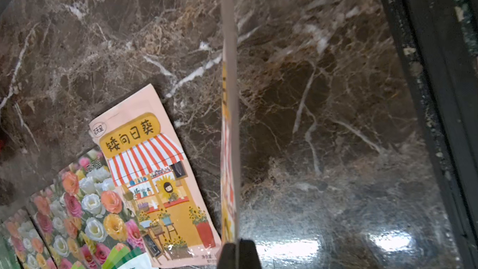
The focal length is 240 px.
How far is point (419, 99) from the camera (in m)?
0.144
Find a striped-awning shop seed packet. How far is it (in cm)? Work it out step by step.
Pixel: (133, 135)
Opposite edges: (117, 104), (192, 264)
Span in pixels = √((192 − 117)² + (264 − 104)²) = 177 px
Physical span ≈ 17.3 cm
Distance = focal length × physical span ÷ span in pixels = 240 × 17.3 ÷ 177 = 23.5 cm
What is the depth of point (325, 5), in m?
0.151
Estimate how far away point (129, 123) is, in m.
0.242
